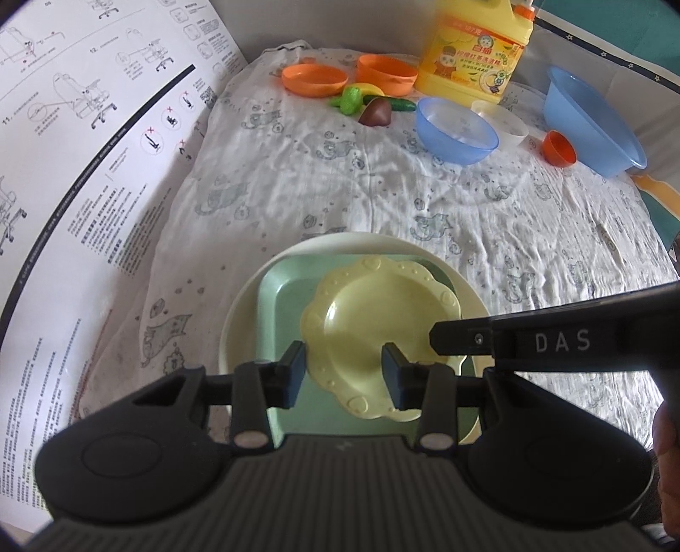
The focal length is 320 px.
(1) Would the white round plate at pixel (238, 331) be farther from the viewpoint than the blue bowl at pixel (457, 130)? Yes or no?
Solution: No
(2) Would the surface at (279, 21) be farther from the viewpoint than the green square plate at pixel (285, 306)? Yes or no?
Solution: Yes
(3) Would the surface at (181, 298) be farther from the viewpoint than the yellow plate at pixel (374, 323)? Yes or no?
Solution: Yes
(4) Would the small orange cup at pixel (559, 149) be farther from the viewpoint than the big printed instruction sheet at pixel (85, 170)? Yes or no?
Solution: Yes
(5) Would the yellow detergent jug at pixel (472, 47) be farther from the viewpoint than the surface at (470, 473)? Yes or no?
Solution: Yes
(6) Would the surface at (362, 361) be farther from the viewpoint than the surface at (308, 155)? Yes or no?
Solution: No
